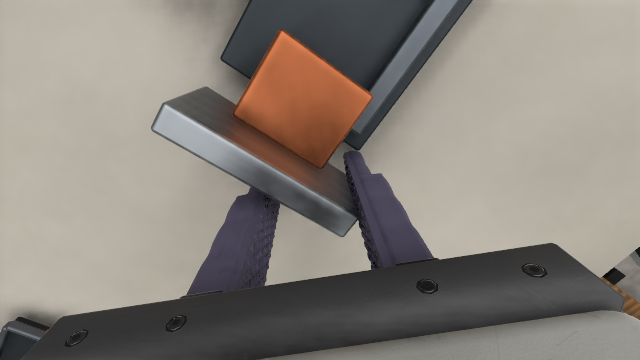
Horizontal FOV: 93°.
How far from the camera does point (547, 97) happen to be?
8.33 inches

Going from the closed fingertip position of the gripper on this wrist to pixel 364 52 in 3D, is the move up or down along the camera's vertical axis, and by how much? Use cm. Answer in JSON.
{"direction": "up", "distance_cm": 6.9}

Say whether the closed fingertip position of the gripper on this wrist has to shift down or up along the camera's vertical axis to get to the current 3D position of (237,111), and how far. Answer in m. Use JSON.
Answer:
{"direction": "up", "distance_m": 0.028}

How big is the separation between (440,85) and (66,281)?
1.084ft

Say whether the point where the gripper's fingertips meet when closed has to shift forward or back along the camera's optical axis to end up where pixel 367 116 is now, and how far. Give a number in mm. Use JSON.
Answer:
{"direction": "back", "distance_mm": 29}

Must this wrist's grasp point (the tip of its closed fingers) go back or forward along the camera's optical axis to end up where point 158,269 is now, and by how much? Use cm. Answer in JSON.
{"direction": "forward", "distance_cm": 4.6}

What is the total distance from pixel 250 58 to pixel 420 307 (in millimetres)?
157

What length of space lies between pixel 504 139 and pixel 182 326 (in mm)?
233

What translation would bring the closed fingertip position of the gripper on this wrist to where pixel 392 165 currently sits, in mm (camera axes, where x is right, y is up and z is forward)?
(59, 7, 18)

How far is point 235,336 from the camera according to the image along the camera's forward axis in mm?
65

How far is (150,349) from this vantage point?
0.066 metres

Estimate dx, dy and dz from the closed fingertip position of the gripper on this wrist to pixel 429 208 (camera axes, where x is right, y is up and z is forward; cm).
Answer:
(9.2, -2.6, 3.4)

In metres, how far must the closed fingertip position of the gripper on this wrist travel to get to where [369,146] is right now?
0.047

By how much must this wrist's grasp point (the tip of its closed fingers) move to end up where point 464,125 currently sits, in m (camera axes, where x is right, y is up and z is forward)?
(0.108, 0.035, 0.009)

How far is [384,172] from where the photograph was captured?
9.00 inches

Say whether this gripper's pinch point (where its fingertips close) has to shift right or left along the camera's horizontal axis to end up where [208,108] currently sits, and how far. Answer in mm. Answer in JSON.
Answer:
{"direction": "left", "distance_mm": 45}

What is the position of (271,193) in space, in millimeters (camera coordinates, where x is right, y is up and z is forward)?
(-21, -6, 133)

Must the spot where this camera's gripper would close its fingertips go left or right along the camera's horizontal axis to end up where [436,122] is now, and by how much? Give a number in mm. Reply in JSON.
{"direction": "right", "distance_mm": 87}

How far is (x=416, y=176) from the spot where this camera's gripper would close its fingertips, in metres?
0.081

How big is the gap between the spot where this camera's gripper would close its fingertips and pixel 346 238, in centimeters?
7.2
